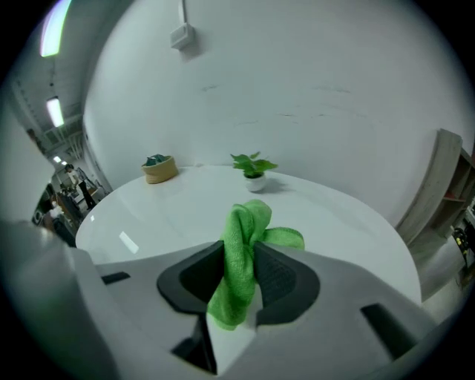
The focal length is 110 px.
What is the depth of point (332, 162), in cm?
32.6
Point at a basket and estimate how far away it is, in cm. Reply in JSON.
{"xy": [157, 173], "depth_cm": 42.2}
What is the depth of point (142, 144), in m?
0.605
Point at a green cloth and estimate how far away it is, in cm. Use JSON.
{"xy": [248, 220], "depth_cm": 11.3}
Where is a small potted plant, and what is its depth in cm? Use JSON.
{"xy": [254, 168], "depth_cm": 25.8}
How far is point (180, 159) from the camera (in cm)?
55.4
